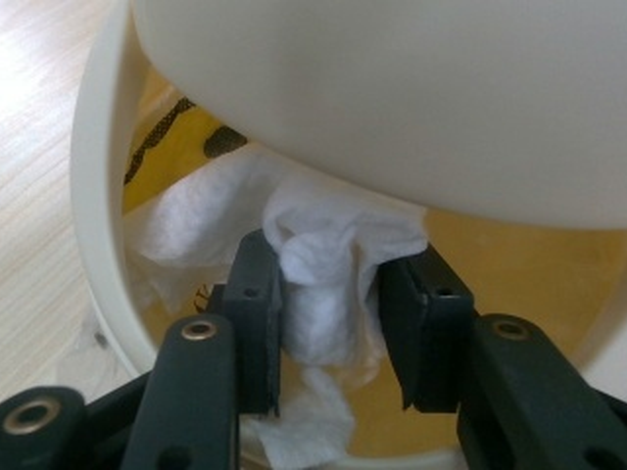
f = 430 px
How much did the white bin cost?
Can't tell from the photo.
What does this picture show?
A black two-fingered gripper holds a crumpled white tissue in a round white bin with a yellowish inside, with a pale wood-grain surface to the left.
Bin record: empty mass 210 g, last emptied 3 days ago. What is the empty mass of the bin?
The bin's empty mass is 210 g.
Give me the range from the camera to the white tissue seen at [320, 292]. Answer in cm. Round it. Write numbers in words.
nine centimetres
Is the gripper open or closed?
Partly closed, around something white.
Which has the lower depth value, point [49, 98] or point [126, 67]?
point [126, 67]
